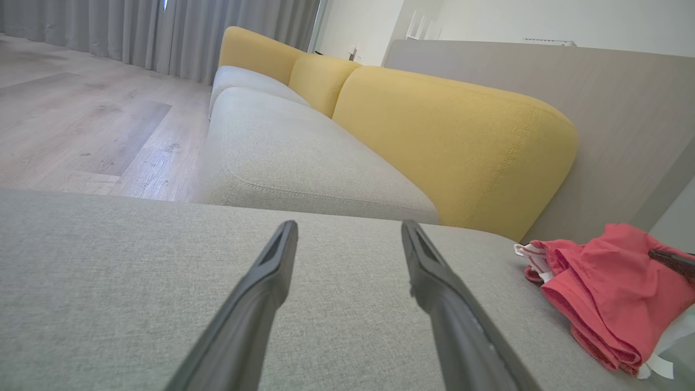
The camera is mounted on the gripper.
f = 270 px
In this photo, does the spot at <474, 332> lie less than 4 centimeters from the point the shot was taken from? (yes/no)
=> no
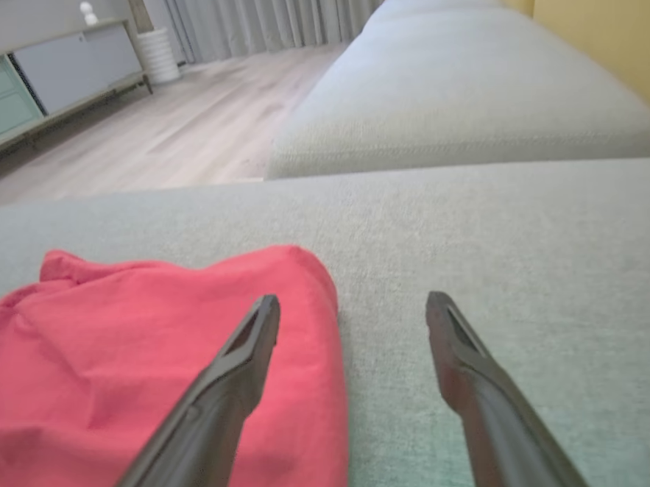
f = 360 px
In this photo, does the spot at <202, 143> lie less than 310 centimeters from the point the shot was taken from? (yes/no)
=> yes
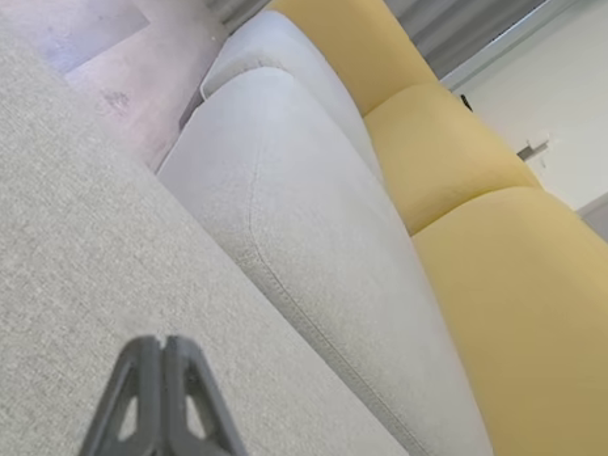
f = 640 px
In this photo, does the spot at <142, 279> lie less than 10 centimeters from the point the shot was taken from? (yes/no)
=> no
